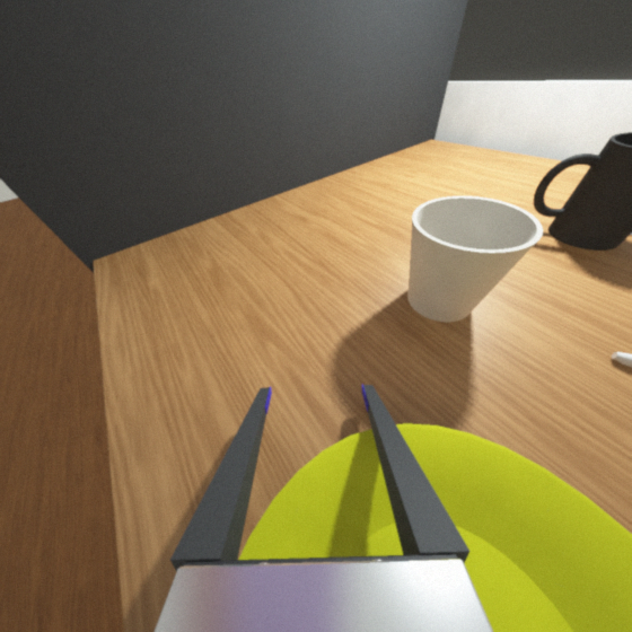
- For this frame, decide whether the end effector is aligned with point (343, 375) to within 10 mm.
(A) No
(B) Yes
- A
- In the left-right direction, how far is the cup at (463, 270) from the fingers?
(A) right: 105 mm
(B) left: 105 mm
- A
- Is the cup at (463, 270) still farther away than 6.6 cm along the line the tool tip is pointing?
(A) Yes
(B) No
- B
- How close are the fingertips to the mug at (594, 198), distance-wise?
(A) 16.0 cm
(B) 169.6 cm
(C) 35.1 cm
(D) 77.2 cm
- C
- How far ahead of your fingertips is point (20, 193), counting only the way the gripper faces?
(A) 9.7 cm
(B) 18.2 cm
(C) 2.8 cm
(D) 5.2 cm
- B
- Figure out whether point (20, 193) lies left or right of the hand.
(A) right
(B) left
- B
